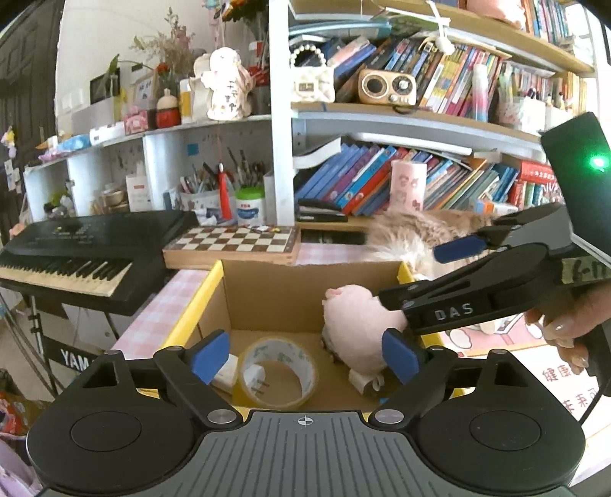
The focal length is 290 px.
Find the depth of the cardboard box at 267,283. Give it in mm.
358
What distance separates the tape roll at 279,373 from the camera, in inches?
12.6
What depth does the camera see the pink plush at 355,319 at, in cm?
27.6
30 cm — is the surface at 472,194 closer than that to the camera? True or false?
False
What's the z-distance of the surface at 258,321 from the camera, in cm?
38.7
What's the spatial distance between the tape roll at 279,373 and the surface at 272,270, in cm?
12.6
